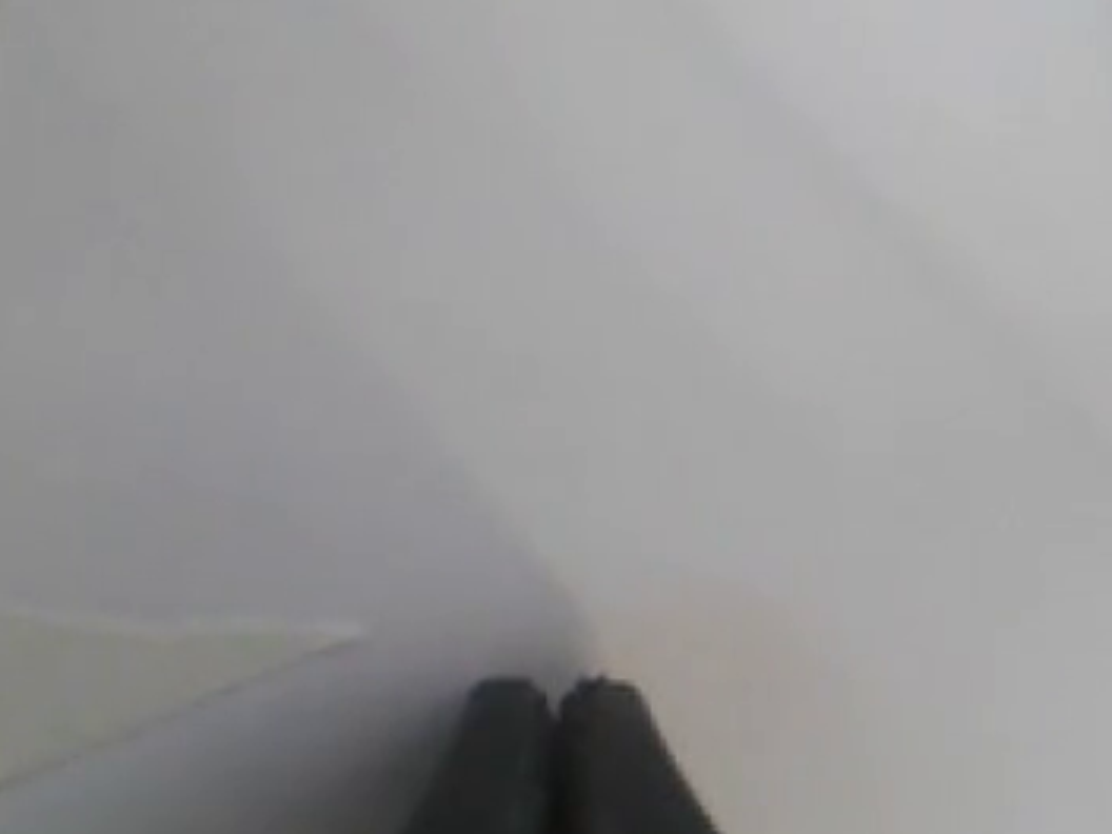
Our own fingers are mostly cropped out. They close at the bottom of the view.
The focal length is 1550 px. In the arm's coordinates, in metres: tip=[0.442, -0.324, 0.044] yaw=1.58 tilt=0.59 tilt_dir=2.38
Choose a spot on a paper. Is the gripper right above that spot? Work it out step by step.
Paper: pixel (573, 197)
Where the gripper would land: (481, 761)
Offset right in the image: about 0.008 m
Offset up in the image: about 0.049 m
Image right, in the arm's axes = (cos(yaw), sin(yaw)) = (cos(1.58), sin(1.58)) = (-0.009, 1.000)
Image up, in the arm's axes = (-sin(yaw), cos(yaw)) = (-1.000, -0.009)
Move = offset right * image right + offset up * image up = 0.008 * (-0.009, 1.000) + 0.049 * (-1.000, -0.009) = (-0.049, 0.008) m
Target = tip + move = (0.442, -0.324) + (-0.049, 0.008) = (0.393, -0.316) m
Distance to move = sqrt((-0.049)^2 + 0.008^2) = 0.050 m
Lined up (within 0.02 m)? 0.050 >= 0.02, so no
